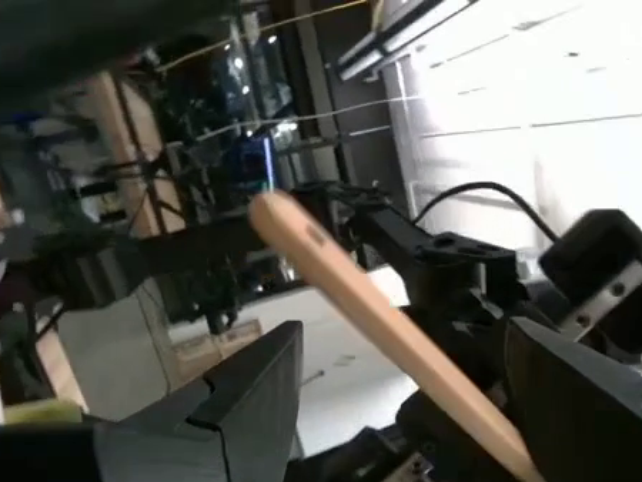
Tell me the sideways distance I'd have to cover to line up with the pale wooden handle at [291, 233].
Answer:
Estimate: 3.1 cm to the left.
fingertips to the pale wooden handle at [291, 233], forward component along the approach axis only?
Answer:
That'd be 2.4 cm.
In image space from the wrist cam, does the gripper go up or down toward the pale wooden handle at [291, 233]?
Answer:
In the picture, up.
